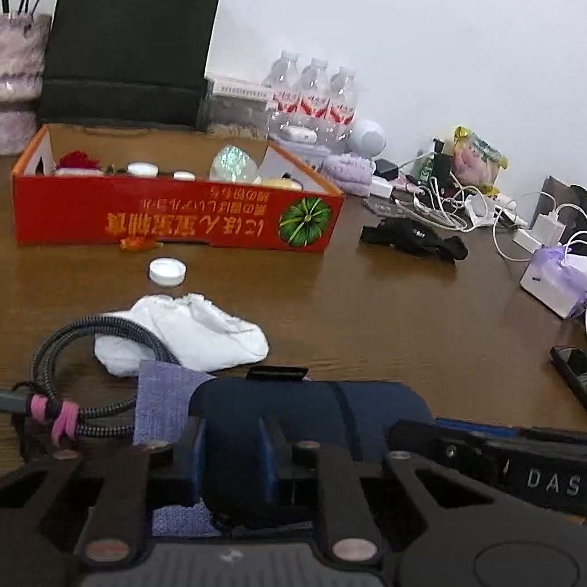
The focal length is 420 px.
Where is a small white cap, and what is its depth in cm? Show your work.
Location: (168, 271)
Edge pixels: (147, 271), (185, 274)
Size in the image = √((185 − 147)² + (274 − 271)²) = 38 px
True size ≈ 3.1 cm
Distance from the camera = focal length × true size ÷ size in the image = 420 × 3.1 ÷ 38 = 34.3 cm
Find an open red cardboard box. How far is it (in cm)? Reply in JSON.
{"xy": [176, 219], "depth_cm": 38.1}
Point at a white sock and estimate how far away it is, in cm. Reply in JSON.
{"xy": [187, 335], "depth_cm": 28.3}
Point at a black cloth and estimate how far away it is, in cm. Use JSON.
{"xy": [413, 239], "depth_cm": 49.9}
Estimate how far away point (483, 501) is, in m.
0.068
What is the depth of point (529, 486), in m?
0.118
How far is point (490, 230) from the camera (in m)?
0.779
